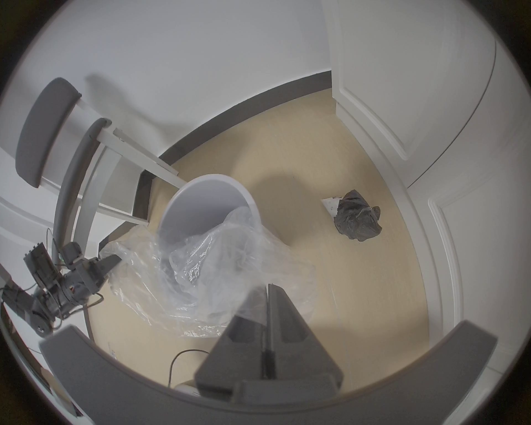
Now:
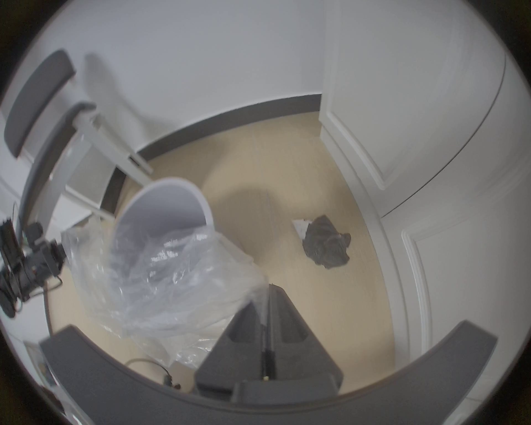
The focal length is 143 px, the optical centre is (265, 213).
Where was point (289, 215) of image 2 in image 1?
[318, 195]
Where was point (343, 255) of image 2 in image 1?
[375, 226]
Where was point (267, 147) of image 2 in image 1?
[285, 132]
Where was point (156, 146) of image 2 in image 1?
[176, 149]
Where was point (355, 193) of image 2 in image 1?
[379, 166]
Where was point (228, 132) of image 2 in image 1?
[244, 124]
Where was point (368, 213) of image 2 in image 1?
[394, 185]
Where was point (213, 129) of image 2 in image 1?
[228, 123]
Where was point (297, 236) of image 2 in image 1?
[328, 214]
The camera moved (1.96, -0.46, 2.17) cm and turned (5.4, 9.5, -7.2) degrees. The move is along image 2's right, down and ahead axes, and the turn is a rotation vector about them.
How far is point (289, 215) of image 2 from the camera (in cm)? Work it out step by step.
Match in image 1: (318, 195)
Lens distortion: small
With the camera's turn undone = (318, 195) rotated by (-5.4, -9.5, 7.2) degrees = (293, 214)
Disparity in x = 293 − 289 = 4 px, too small to triangulate
Depth by eye ≈ 40.9 cm
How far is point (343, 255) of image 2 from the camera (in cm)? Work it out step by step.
Match in image 1: (375, 226)
Lens distortion: too large to triangulate
Depth by eye ≈ 19.9 cm
